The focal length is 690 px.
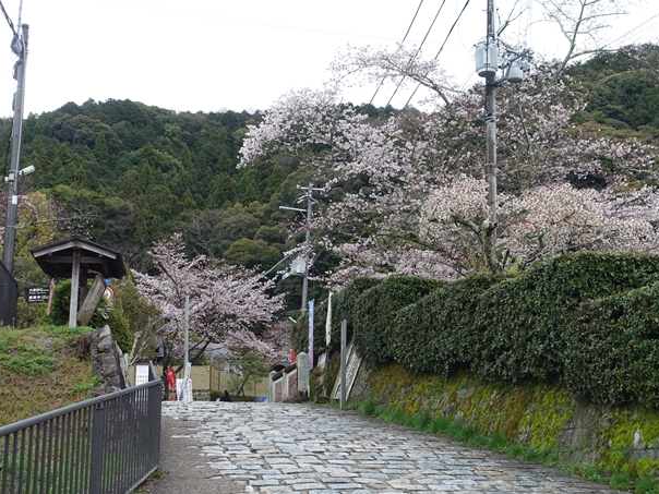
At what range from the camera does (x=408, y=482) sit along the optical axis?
23.3 feet

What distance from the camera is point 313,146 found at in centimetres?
2505

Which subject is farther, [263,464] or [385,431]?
[385,431]

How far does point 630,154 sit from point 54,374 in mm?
17089

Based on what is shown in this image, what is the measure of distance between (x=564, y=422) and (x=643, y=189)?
1229 centimetres

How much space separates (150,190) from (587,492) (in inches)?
2125

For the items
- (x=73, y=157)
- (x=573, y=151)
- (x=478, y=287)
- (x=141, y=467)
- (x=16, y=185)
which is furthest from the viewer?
(x=73, y=157)

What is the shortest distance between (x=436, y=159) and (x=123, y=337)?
1011 cm

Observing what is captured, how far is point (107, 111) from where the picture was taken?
7480 cm

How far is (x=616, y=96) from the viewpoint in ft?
94.9

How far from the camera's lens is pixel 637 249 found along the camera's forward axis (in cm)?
1532

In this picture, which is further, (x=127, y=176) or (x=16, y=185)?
(x=127, y=176)

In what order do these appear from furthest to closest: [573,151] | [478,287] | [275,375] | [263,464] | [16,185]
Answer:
[275,375] → [573,151] → [16,185] → [478,287] → [263,464]

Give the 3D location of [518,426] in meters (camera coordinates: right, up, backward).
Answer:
(2.70, -2.56, -9.75)

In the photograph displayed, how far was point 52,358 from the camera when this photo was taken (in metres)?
11.3

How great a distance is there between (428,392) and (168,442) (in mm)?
5426

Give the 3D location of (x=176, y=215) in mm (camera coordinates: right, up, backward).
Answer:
(-12048, 2487, -54087)

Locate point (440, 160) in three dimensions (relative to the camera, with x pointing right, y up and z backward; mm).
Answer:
(3265, 2540, -20204)

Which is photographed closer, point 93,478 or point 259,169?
point 93,478

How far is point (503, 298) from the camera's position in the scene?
34.1ft

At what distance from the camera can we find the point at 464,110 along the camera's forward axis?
2037cm

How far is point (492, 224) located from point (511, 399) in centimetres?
386

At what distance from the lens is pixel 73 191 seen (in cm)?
4802
